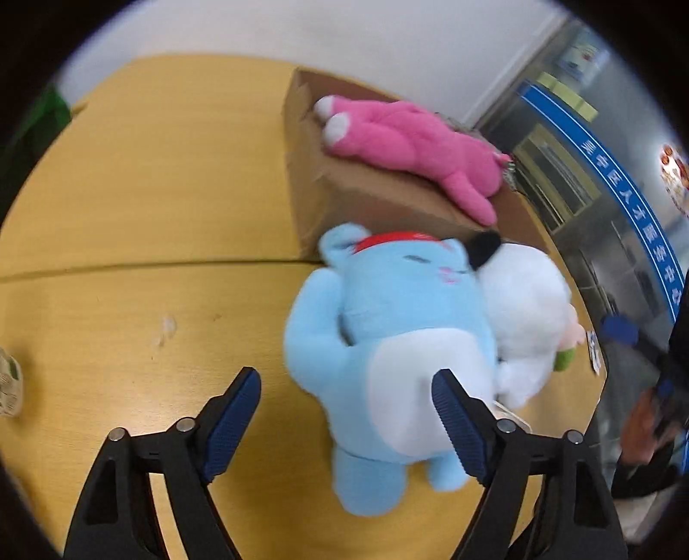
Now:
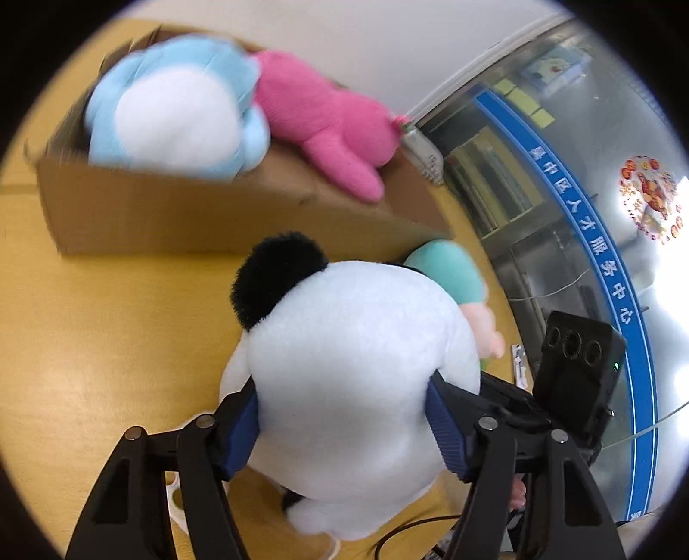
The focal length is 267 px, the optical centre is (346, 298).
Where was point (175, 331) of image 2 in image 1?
hidden
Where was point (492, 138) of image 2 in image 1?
[546, 134]
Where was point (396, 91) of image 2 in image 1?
[453, 100]
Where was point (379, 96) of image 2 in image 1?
[439, 107]
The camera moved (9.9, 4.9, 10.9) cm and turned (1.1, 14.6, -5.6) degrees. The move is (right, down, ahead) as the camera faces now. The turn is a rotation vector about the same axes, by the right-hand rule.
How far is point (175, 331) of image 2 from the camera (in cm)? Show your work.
Match in image 1: hidden, so can't triangulate
Estimated depth ≈ 14.2 cm
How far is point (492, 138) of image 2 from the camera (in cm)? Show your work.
Match in image 1: (546, 134)
Lens distortion: too large to triangulate
Estimated depth ≈ 77.4 cm
